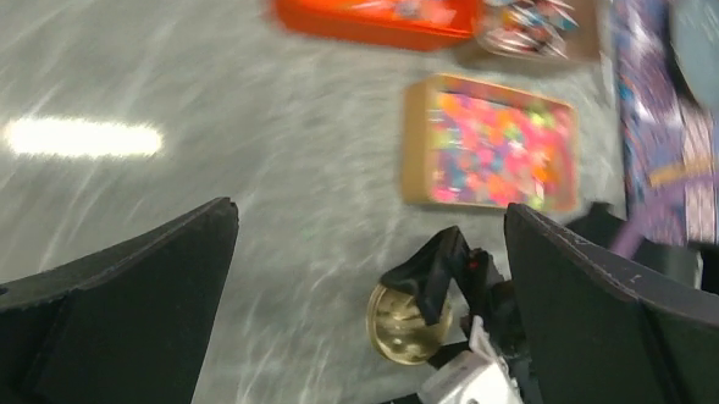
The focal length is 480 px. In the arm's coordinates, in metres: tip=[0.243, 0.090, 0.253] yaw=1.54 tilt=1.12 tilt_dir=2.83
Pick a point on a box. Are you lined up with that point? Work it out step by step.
Box: pixel (415, 144)
Spot straight below the gripper: (220, 224)
Gap right in the picture: about 0.161 m
Gap up in the picture: about 0.075 m
Picture right, in the arm's axes = (cos(yaw), sin(yaw)) = (cos(1.54), sin(1.54)) = (0.031, 1.000)
Picture up, in the arm's axes = (-sin(yaw), cos(yaw)) = (-1.000, 0.031)
Move = gap right * picture right + gap up * picture up = 0.161 * (0.031, 1.000) + 0.075 * (-1.000, 0.031) = (-0.070, 0.163) m
Goal = tip + move = (0.243, 0.090) + (-0.070, 0.163) = (0.173, 0.253) m
Length of the move = sqrt((-0.070)^2 + 0.163^2) = 0.177 m
Lined up (within 0.02 m)? 0.177 >= 0.02, so no
